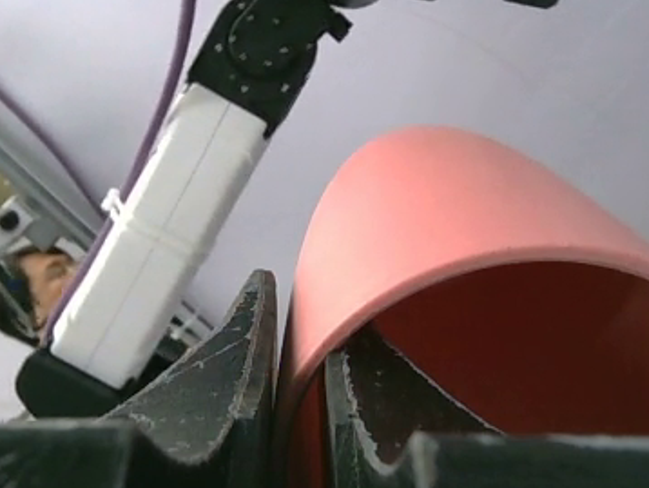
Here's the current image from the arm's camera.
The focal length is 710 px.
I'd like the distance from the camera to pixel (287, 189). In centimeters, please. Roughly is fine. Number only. 74
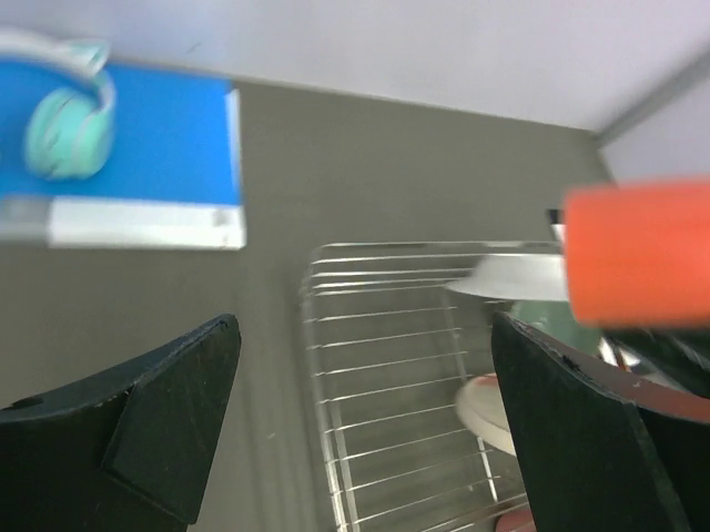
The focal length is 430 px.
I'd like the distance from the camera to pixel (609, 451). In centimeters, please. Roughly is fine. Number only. 8
